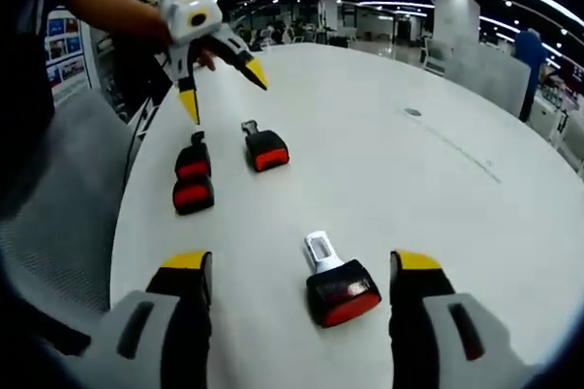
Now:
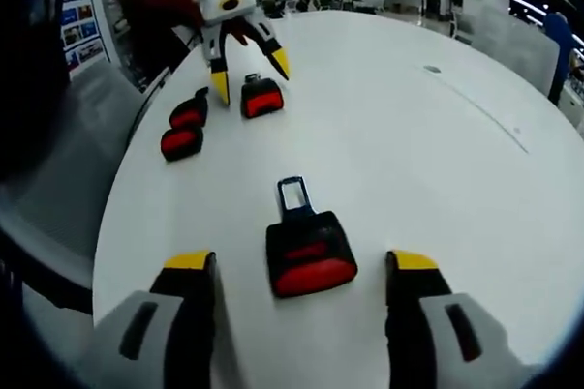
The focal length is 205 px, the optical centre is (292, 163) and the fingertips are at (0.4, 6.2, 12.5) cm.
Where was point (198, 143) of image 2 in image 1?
[210, 197]
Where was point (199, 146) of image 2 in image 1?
[211, 200]
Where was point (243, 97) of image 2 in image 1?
[250, 151]
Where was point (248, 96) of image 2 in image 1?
[256, 151]
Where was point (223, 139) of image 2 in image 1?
[235, 193]
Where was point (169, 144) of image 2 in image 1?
[182, 199]
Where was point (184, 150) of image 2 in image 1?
[198, 205]
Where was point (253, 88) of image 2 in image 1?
[259, 143]
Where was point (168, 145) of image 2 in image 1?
[181, 200]
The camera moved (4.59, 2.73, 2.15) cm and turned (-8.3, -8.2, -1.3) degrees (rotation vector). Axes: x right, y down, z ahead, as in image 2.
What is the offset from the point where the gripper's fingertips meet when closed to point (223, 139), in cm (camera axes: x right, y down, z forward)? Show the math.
In image 1: (235, 193)
Lens distortion: small
Without the rotation = (235, 193) rotated by (8.3, 8.2, 1.3) degrees = (266, 162)
Disparity in x = 266 - 223 = 43 px
Pixels from centre = 266 - 292 = -26 px
Depth = (focal length * move right - pixels from centre * move ahead) / disparity = (205 * 4.59 - (-26) * 2.15) / 43 = (940.95 - (-55.9)) / 43 = 996.85 / 43 = 23.2 cm
Right of the camera ~ -8.2 cm
Down from the camera ~ -2.8 cm
Offset = (right, down, depth) - fingertips = (-8.2, -2.8, 23.2) - (0.4, 6.2, 12.5) = (-8.6, -9.0, 10.7) cm
Between the fingers? no
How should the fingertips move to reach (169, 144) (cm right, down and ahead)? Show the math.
In image 1: (182, 199)
Lens distortion: too large to triangulate
Depth by eye ~ 20.2 cm
Right of the camera ~ -14.0 cm
Down from the camera ~ -2.2 cm
Offset = (right, down, depth) - fingertips = (-14.0, -2.2, 20.2) - (0.4, 6.2, 12.5) = (-14.4, -8.4, 7.7) cm
Between the fingers? no
